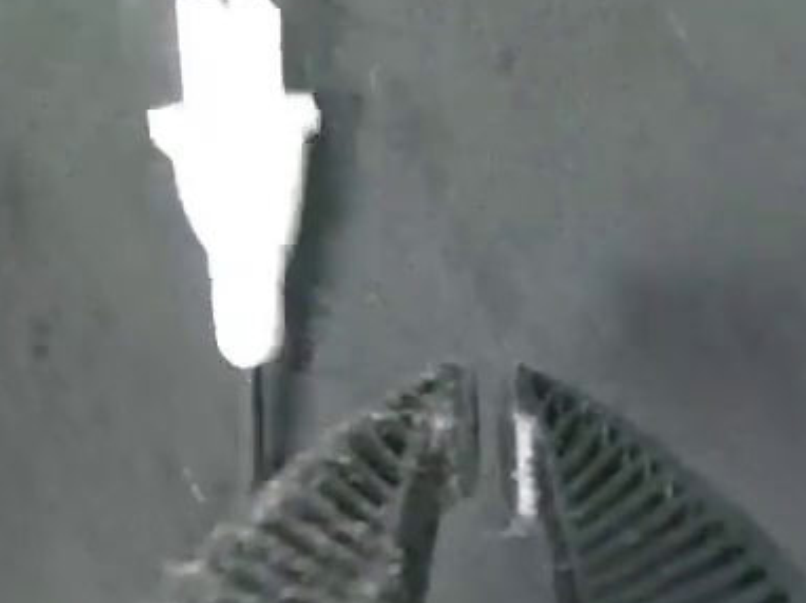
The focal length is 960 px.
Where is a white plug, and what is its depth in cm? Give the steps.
Position in the image: (233, 140)
Edge pixels: (177, 192), (304, 152)
Size in the image = sqrt((304 - 177)^2 + (192 - 152)^2) = 133 px
Actual size ≈ 2.0 cm
Distance = focal length * actual size / size in the image = 960 * 2.0 / 133 = 14.4 cm
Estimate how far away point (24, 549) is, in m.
0.165
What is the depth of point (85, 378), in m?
0.156
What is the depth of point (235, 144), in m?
0.142
